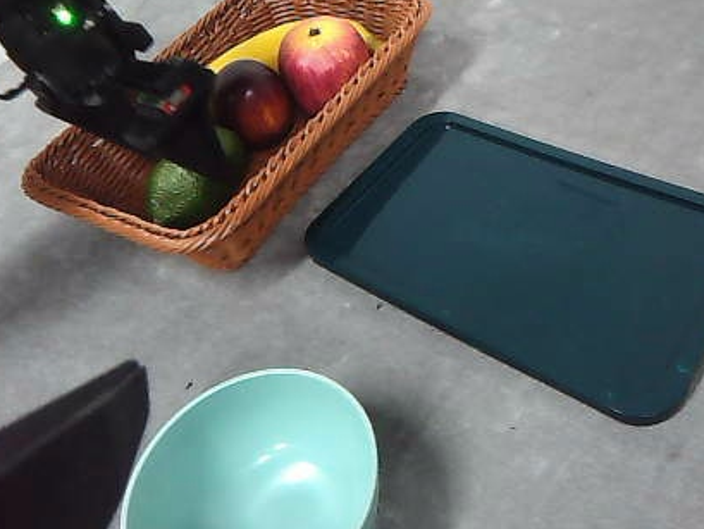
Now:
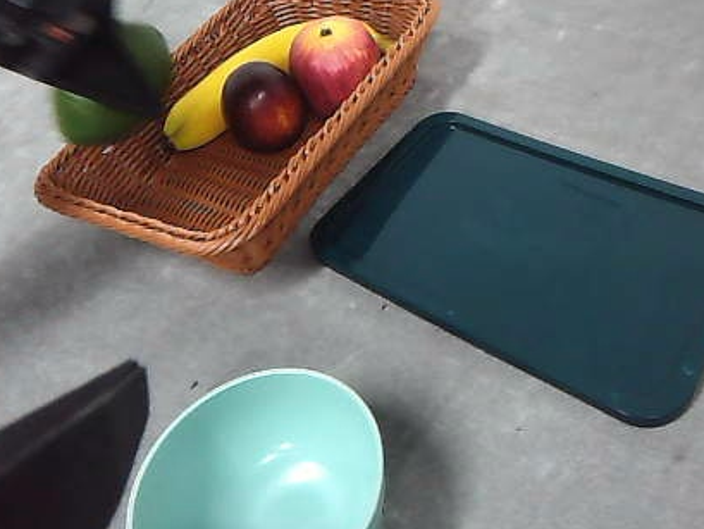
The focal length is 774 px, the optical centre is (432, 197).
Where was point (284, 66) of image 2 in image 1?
[274, 65]
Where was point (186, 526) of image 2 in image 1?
[181, 526]
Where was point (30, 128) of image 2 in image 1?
[25, 129]
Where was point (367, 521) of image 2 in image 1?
[361, 521]
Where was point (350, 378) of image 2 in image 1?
[344, 378]
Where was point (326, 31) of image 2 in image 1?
[315, 31]
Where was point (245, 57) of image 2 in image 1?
[236, 54]
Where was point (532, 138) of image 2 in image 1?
[527, 137]
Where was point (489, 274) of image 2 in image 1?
[484, 274]
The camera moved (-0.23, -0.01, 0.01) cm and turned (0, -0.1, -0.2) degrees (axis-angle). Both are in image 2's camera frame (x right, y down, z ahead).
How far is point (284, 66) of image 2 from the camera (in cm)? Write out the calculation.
Same point in image 1: (274, 65)
Lens distortion: small
With the camera's turn undone = (274, 65) rotated by (0, 0.1, 0.2) degrees = (276, 64)
Shift in x = 276 - 284 = -8 px, too small to triangulate
Estimated depth ~ 61.2 cm
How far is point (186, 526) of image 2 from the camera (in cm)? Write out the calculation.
Same point in image 1: (181, 526)
Lens distortion: small
With the camera's turn undone = (181, 526) rotated by (0, 0.1, 0.2) degrees = (181, 525)
Shift in x = 181 - 186 = -5 px, too small to triangulate
Estimated depth ~ 37.2 cm
